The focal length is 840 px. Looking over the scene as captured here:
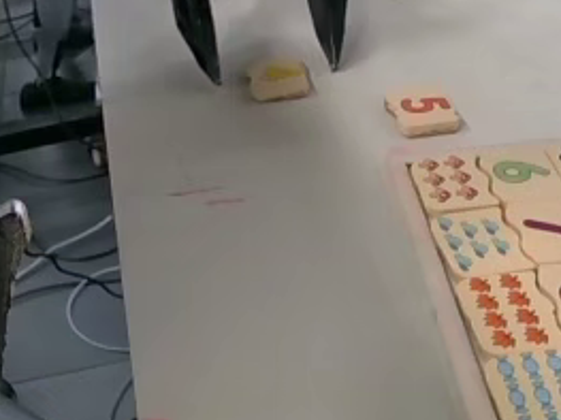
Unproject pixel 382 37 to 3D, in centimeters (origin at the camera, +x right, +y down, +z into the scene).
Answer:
(5.5, -9.4, 45.4)

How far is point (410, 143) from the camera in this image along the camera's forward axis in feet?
1.209

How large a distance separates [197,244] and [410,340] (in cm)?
9.3

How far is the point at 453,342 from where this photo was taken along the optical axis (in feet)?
0.880

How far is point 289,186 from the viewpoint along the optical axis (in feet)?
1.144

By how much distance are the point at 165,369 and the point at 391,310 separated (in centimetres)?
7.8

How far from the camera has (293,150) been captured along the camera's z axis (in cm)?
37.0

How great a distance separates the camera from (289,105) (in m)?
0.403

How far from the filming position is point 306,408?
0.253m

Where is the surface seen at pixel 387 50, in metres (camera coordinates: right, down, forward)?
(0.056, -0.085, 0.441)

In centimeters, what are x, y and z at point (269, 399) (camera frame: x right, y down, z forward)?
(-0.4, 5.8, 25.7)

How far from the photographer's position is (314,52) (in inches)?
17.58

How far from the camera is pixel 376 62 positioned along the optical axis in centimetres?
43.1

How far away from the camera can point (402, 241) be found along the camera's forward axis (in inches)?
12.29
